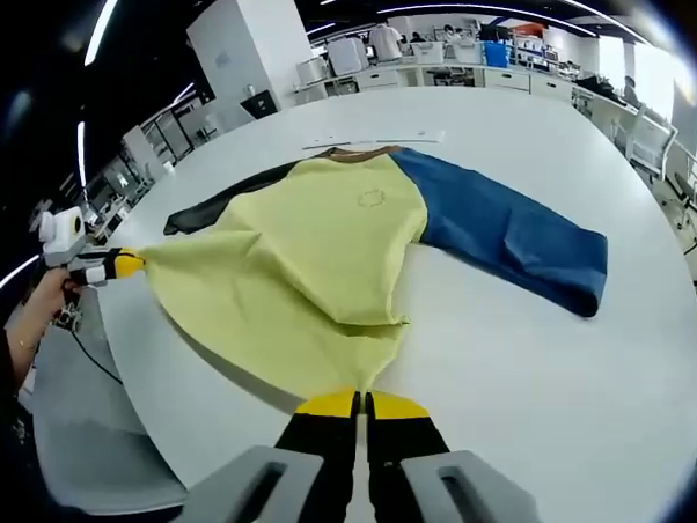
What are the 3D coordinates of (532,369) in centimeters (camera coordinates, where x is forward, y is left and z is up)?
(11.9, -12.4, -7.2)

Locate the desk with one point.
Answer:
(532, 362)

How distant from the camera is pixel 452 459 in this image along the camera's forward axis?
0.155 ft

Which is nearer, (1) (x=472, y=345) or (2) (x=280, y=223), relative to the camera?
(1) (x=472, y=345)

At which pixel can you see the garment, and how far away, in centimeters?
(312, 247), 23.8 centimeters

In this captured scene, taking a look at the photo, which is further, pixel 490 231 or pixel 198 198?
pixel 198 198

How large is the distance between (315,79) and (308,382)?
2.685 m

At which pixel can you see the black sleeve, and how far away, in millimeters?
(203, 216), 418 millimeters

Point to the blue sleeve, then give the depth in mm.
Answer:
[514, 237], 188 mm

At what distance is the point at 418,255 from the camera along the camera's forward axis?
0.695 feet

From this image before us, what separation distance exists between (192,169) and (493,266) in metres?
1.147

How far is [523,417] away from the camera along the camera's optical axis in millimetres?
101

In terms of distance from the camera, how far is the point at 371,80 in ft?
5.853

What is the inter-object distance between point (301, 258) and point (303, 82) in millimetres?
2665

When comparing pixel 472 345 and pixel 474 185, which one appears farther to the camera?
pixel 474 185

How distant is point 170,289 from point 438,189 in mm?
338

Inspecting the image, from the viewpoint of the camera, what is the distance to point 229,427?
14.8 centimetres

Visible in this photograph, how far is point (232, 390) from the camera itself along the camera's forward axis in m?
0.171

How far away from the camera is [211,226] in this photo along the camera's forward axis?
0.381 meters

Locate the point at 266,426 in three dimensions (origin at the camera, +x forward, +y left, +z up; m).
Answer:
(0.145, 0.063, -0.122)

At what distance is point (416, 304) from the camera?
180mm
